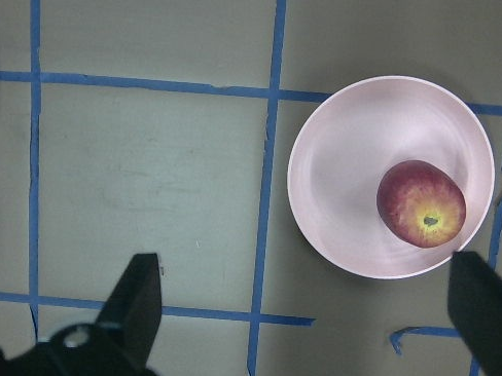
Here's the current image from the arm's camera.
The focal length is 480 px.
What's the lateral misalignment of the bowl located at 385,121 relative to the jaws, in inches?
right: 3.4
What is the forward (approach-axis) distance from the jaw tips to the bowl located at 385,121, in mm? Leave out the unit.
281
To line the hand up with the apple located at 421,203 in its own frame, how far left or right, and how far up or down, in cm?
right: 10.3, then down: 5.1
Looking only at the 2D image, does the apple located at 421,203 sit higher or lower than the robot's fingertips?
higher
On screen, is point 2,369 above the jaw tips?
no
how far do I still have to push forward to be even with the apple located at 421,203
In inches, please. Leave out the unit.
8.5
